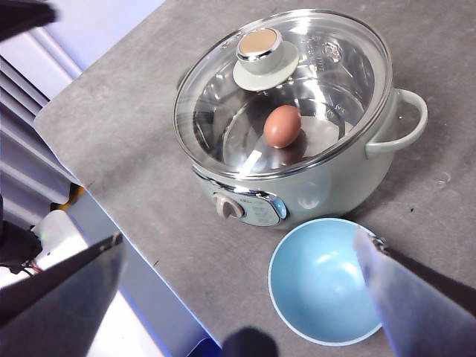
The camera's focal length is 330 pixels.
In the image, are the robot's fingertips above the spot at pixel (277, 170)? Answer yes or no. No.
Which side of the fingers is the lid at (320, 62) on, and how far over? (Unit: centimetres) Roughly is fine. Around 10cm to the right.
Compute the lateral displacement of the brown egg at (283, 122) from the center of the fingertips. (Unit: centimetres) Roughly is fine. 5cm to the right, approximately.
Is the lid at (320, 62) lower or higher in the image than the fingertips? In the image, the lid at (320, 62) appears higher than the fingertips.
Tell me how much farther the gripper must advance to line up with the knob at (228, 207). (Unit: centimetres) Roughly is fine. That'd be 23cm.
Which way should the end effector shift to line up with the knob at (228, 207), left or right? Should be left.
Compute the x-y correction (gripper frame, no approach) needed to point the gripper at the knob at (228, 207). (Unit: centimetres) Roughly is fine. The gripper should go 2cm to the left and 9cm down.
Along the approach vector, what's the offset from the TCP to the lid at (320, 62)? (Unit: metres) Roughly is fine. The lid at (320, 62): 0.34m.
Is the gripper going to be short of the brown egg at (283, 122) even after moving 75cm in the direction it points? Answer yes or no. no
